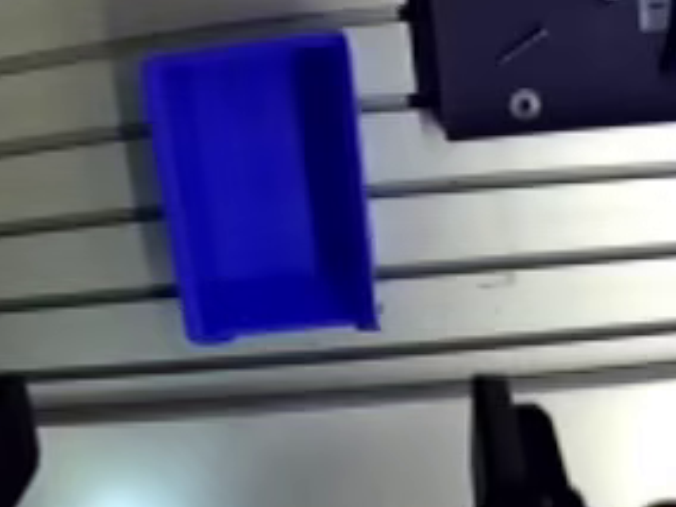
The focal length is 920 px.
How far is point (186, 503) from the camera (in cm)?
58.3
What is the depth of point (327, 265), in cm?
53.2
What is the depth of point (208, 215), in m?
0.521
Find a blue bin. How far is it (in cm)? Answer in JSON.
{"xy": [255, 101], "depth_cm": 50.0}
